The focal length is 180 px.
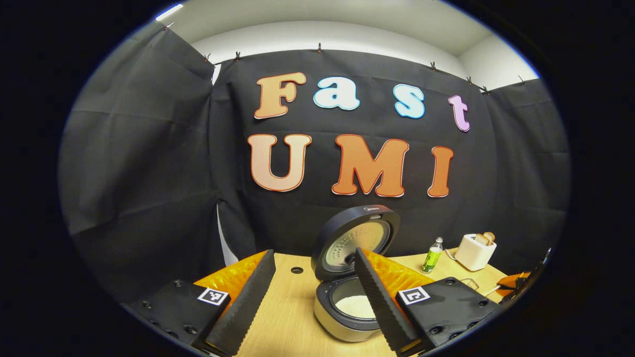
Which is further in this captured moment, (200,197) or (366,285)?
(200,197)

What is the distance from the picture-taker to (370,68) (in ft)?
2.350

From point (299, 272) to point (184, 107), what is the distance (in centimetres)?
107.7

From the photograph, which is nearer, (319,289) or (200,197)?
(319,289)

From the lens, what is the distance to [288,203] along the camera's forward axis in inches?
33.29

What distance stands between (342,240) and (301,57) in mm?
1045

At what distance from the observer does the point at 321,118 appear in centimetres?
78.0

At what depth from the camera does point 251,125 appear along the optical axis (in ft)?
2.733

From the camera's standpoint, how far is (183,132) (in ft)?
2.058

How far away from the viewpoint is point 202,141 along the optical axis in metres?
0.791

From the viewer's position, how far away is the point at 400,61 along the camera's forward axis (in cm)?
68.2

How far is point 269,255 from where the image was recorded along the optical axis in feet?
0.433

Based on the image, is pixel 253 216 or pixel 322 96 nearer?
pixel 322 96

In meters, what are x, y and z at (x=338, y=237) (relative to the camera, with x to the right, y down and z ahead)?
(0.043, 0.133, 0.321)

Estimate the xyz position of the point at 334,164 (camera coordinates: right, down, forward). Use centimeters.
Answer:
(7.7, -7.6, 78.7)

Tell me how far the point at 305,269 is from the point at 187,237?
595 millimetres

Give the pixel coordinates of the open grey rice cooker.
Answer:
(350, 267)

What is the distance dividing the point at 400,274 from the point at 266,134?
86.3cm
